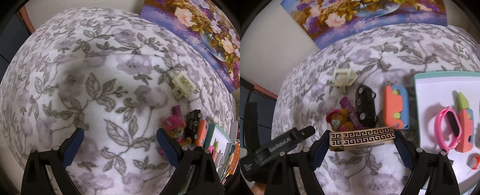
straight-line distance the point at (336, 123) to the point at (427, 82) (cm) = 17.4
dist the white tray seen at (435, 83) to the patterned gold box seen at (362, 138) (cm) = 15.6
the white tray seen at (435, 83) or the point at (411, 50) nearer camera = white tray seen at (435, 83)
